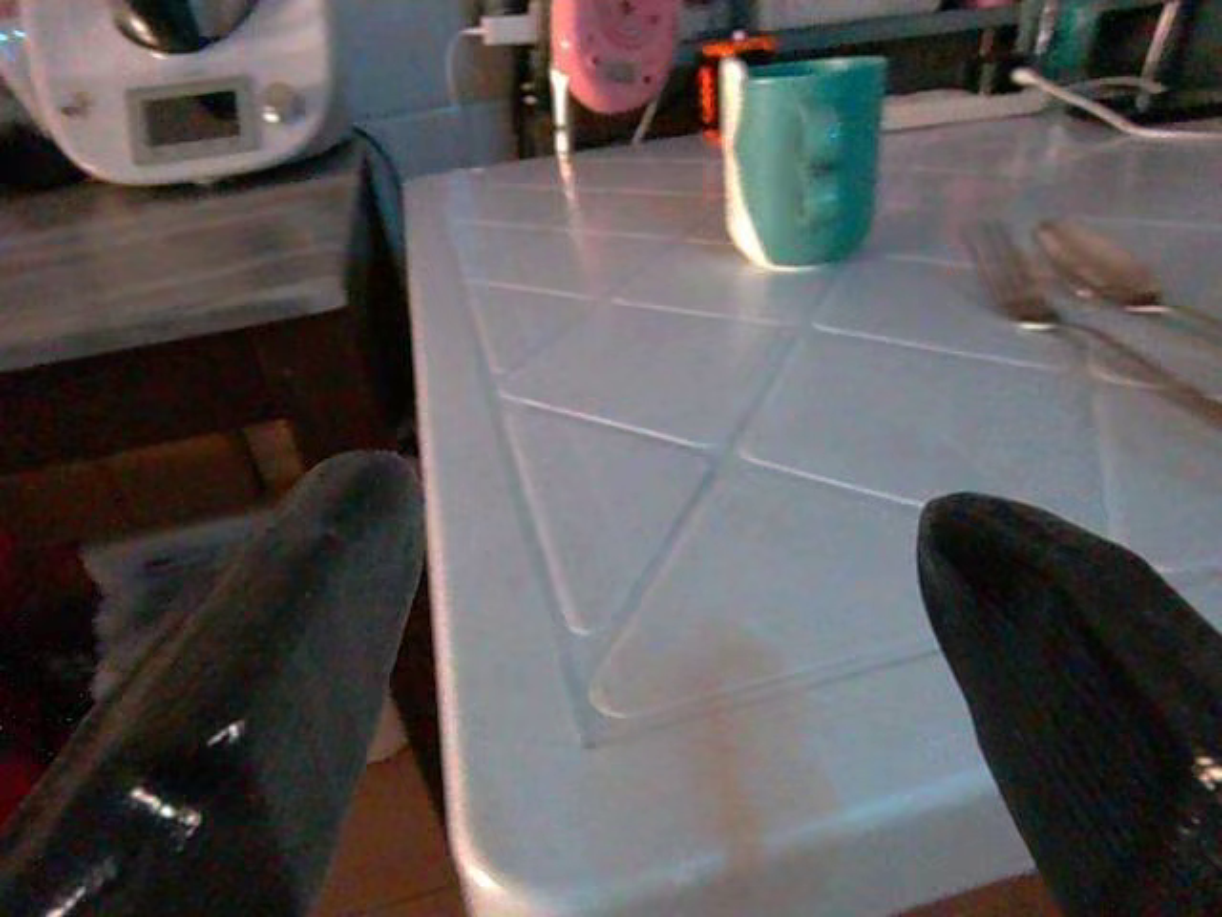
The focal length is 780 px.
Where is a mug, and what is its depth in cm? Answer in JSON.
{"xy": [799, 123], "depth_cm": 34.9}
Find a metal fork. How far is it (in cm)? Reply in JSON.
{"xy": [1003, 268], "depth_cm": 37.2}
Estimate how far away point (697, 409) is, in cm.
28.2
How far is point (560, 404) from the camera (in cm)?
29.8
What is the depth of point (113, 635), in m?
0.832
